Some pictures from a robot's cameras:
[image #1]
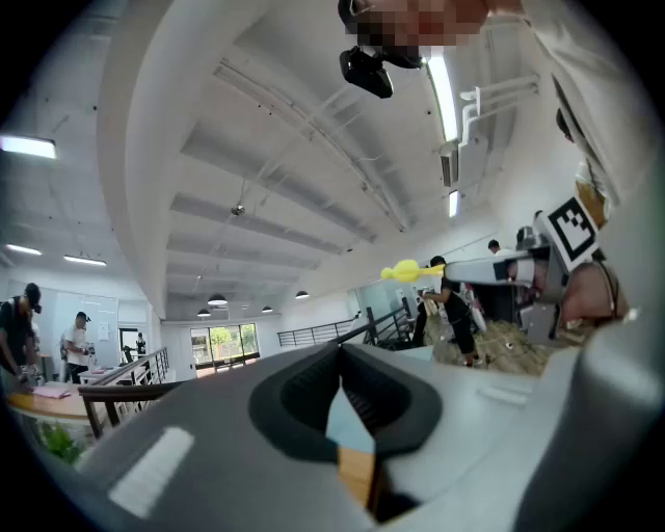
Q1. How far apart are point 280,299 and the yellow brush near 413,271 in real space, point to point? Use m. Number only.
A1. 8.30

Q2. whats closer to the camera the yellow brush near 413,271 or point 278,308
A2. yellow brush near 413,271

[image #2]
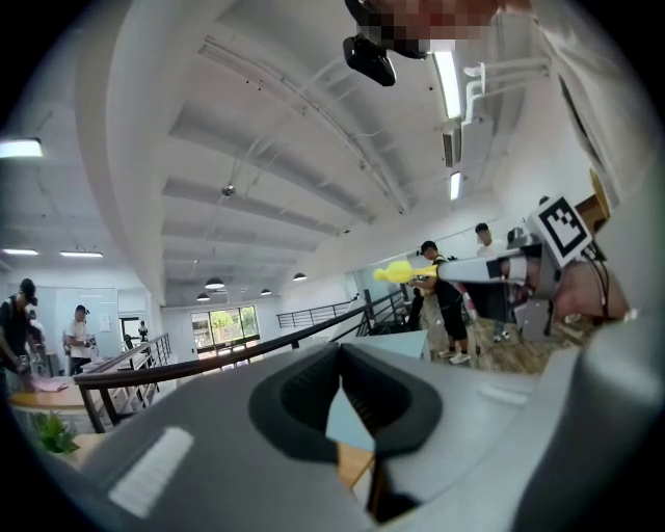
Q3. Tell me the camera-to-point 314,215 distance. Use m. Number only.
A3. 4.75

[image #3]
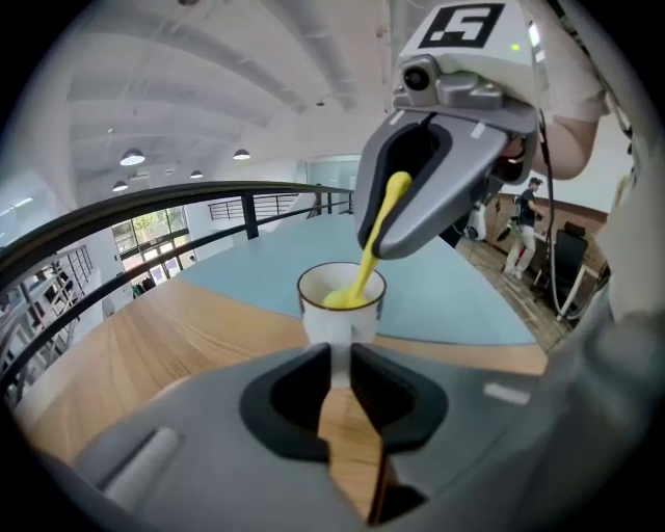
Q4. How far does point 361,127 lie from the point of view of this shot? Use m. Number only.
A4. 3.80

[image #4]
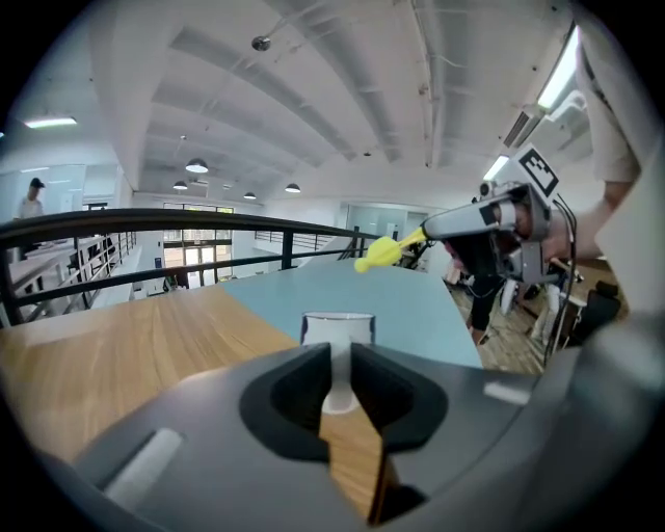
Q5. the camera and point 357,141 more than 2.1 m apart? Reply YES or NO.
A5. YES

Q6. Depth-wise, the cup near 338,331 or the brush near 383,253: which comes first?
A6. cup

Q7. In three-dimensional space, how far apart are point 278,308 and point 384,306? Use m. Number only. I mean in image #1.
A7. 5.24

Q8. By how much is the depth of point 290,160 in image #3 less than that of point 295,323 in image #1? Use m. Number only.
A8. 2.59

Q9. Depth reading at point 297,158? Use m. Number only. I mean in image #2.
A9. 2.49

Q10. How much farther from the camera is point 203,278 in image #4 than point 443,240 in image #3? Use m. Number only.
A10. 5.81

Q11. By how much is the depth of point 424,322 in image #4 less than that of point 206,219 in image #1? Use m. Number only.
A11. 2.45

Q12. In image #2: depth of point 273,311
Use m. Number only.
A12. 7.37

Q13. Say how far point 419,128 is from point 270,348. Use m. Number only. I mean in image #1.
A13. 8.74

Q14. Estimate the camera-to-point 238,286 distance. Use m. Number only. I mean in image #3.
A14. 0.30

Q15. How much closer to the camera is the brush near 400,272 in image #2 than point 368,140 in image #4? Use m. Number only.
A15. 3.60

